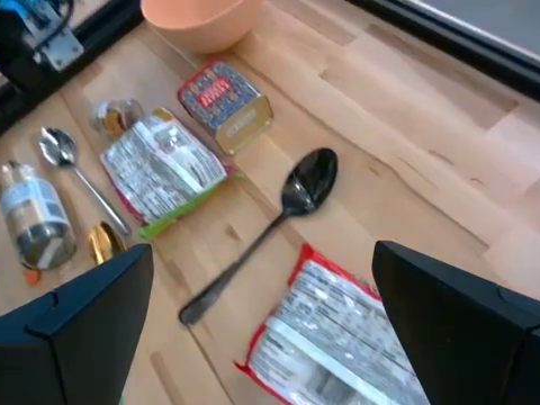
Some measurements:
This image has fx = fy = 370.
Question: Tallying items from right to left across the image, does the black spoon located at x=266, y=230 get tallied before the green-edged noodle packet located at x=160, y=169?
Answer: yes

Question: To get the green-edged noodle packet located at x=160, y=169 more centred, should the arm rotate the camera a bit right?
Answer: no

